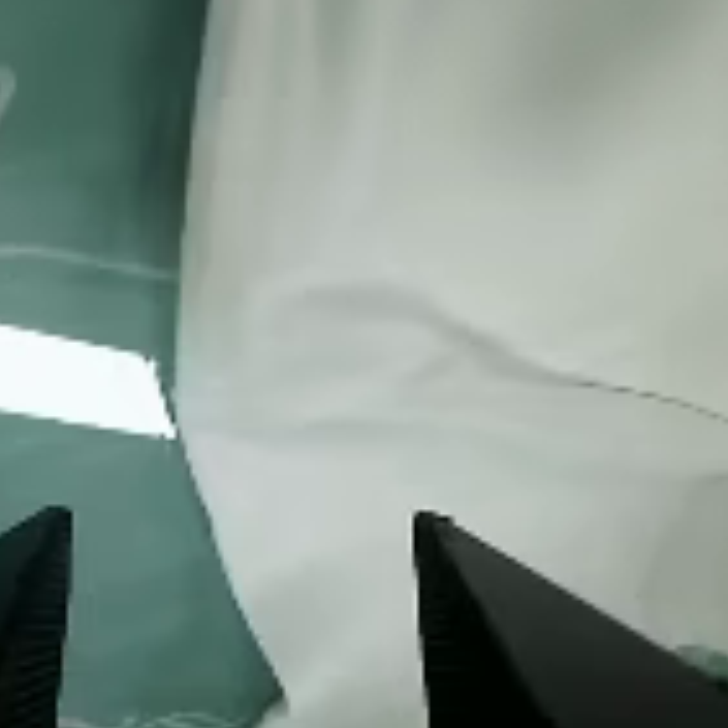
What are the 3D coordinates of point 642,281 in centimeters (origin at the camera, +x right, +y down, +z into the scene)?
(6.3, -1.9, 28.7)

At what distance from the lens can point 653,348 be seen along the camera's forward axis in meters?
0.307

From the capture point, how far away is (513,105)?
0.232 meters

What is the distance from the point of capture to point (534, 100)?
0.766 feet

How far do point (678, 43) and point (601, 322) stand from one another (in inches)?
2.74

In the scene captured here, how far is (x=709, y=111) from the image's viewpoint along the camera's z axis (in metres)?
0.260

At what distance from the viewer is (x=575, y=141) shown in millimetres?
246

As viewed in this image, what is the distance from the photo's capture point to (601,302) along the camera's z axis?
0.283 meters

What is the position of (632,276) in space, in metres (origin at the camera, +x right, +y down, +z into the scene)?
(0.060, -0.020, 0.284)

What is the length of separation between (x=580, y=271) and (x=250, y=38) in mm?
106

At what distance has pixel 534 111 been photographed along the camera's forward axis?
0.771 ft

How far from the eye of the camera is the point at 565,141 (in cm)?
24.4

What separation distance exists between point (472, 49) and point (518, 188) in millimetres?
37

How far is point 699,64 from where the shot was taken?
249 millimetres

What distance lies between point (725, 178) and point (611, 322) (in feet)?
0.132

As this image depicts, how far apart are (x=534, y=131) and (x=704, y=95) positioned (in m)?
0.041

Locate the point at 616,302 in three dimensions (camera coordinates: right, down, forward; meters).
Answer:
(0.057, -0.014, 0.286)
